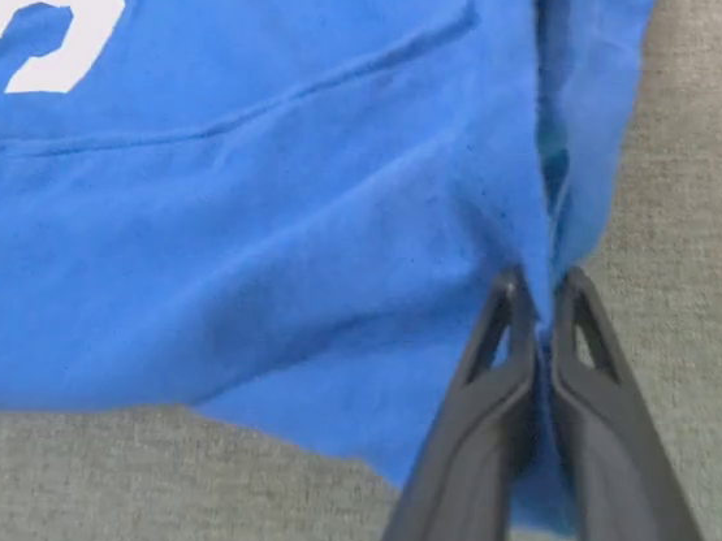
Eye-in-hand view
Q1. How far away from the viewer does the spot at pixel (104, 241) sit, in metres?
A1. I'd estimate 0.192 m.

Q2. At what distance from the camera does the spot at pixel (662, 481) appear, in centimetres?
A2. I'd say 6.1 cm.

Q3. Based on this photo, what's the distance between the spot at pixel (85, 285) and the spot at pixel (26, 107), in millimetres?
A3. Just about 68 mm.

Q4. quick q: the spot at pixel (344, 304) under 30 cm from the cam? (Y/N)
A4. Y.

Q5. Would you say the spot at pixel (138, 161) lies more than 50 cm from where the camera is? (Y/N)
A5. N.

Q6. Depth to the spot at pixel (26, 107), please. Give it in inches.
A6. It's about 8.7 in away.

